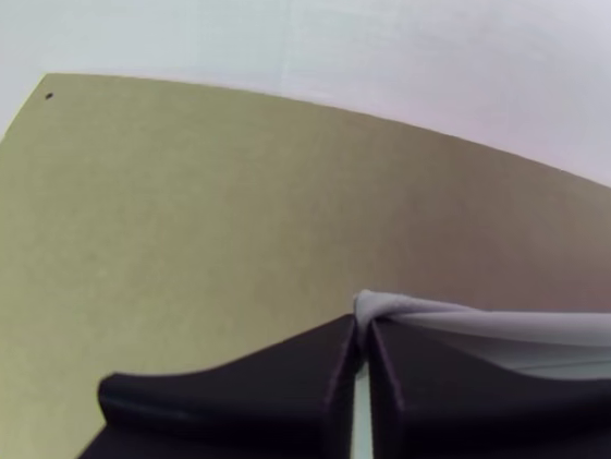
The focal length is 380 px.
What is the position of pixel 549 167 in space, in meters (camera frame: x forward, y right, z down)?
(0.261, 0.199, -0.052)

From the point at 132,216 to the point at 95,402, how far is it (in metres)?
0.10

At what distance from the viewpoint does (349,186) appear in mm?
224

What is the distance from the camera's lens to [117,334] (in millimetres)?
169

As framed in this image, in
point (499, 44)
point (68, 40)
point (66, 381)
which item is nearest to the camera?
point (66, 381)

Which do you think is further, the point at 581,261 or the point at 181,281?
the point at 581,261

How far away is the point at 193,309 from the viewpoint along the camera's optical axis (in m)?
0.18

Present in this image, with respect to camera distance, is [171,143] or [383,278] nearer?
[383,278]

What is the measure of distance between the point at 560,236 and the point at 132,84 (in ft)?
1.10

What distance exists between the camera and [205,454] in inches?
1.57

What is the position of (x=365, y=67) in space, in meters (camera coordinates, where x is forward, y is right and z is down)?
(0.241, 0.039, -0.113)

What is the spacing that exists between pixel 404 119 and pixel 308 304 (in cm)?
16.1

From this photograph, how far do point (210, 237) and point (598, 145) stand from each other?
12.68 inches

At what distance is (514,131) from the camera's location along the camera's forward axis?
264 millimetres

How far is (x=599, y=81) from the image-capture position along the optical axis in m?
0.20

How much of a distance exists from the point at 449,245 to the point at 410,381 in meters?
0.18

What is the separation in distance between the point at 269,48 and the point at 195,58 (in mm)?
58

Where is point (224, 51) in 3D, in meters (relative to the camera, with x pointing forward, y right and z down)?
(0.243, -0.061, -0.125)

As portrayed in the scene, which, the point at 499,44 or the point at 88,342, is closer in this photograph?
the point at 88,342

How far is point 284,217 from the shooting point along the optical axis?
0.21m

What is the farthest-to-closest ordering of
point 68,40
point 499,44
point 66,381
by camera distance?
point 68,40 > point 499,44 > point 66,381

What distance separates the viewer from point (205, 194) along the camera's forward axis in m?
0.21

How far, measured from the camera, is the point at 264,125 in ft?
0.78
